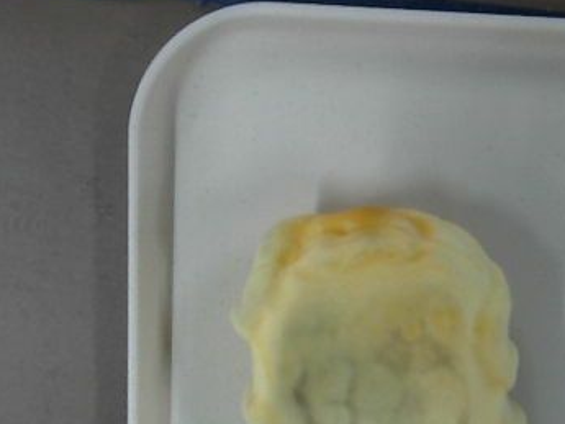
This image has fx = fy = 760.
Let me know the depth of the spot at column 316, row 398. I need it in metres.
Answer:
approximately 0.177 metres
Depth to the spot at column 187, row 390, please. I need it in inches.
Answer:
approximately 8.6 inches
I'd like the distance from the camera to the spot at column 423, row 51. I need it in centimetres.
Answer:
approximately 20.0 centimetres
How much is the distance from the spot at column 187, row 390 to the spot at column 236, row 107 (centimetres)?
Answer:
approximately 8.2 centimetres
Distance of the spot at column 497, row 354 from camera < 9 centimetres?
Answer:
nope
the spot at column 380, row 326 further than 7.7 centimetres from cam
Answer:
yep
